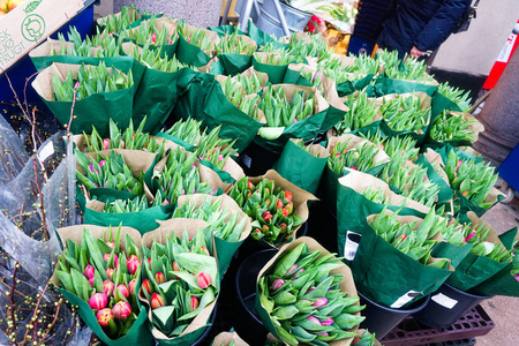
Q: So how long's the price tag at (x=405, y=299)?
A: Approx. 0.09 m
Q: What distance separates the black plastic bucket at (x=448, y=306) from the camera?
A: Approx. 1.45 m
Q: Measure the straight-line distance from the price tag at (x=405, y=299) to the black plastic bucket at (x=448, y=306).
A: Approx. 0.26 m
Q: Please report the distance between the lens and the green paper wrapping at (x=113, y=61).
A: Approx. 1.39 m
